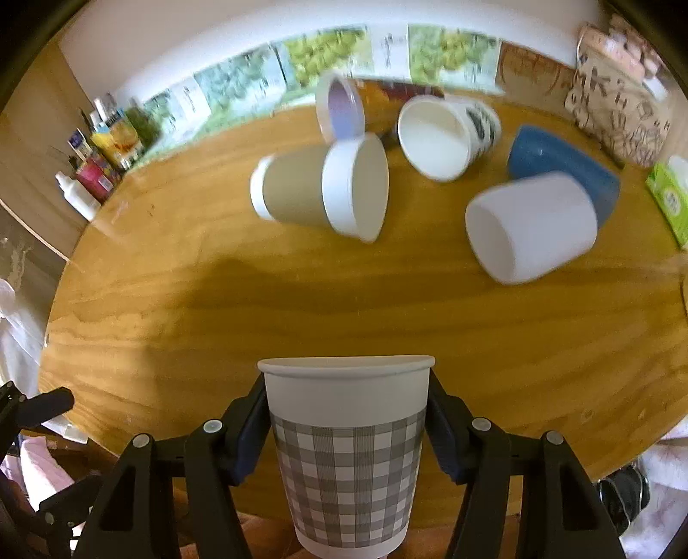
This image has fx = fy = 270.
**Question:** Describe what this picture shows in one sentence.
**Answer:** A black gripper holds a paper cup with a grey and white checked pattern, while several other cups lie on their sides on a wooden table.

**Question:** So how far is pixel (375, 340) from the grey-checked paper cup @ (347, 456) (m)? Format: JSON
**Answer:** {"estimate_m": 0.093}

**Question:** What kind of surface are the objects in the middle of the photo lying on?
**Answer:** They are lying on a wooden tabletop with visible grain.

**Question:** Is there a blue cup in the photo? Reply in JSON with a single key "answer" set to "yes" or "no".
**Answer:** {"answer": "yes"}

